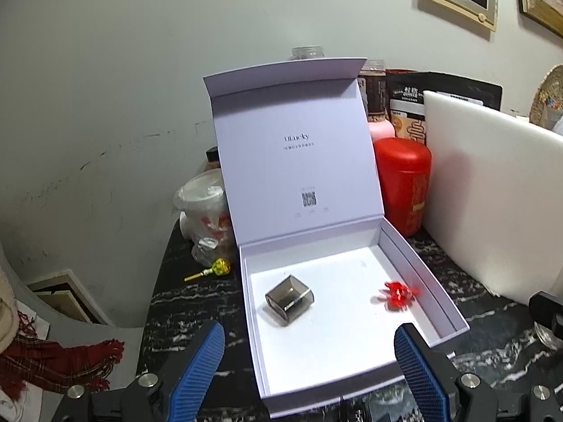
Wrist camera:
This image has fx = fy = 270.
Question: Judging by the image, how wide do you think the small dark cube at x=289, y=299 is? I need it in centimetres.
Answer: ~5.0 centimetres

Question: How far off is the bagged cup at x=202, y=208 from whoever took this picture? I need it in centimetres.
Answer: ~36.6 centimetres

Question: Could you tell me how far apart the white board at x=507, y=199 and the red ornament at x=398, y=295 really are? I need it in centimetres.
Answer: ~19.6 centimetres

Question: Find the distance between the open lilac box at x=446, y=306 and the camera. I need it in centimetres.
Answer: ~28.4 centimetres

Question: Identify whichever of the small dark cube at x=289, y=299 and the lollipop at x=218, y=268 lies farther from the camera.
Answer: the lollipop

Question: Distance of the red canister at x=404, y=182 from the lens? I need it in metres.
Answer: ~0.382 metres

